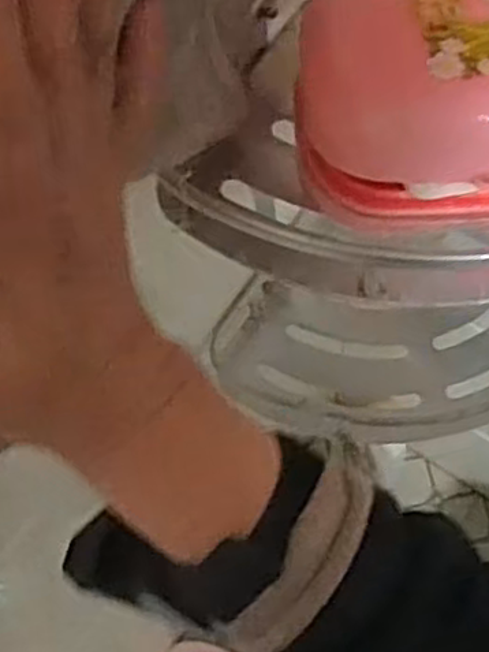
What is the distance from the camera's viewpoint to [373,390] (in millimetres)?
621

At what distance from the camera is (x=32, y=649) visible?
4.102 feet

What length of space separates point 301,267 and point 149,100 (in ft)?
0.30

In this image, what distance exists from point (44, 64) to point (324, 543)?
0.17 metres

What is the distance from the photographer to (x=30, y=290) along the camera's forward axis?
10.01 inches

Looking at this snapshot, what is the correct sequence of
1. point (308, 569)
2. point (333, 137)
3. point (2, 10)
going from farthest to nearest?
1. point (333, 137)
2. point (308, 569)
3. point (2, 10)

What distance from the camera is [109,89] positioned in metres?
0.27

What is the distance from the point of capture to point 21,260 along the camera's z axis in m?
0.25

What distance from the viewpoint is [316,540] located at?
0.30 meters

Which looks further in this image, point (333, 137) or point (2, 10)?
point (333, 137)

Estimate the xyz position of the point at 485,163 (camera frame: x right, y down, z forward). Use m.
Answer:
(0.088, -0.059, 0.316)

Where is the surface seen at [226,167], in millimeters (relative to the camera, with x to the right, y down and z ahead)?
(-7, -68, 383)

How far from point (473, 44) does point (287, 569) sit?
0.628ft

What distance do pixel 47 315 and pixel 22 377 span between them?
0.065ft

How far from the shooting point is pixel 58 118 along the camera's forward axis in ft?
0.79

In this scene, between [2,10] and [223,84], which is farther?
[223,84]

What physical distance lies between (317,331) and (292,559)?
0.34 meters

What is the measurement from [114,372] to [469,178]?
0.14 meters

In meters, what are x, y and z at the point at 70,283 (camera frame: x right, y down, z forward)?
(-0.049, -0.012, 0.262)

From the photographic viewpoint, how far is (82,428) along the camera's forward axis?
0.28 meters

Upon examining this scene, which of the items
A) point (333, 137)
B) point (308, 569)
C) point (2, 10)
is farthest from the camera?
point (333, 137)

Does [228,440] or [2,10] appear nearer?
[2,10]

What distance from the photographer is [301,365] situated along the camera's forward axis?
0.63m
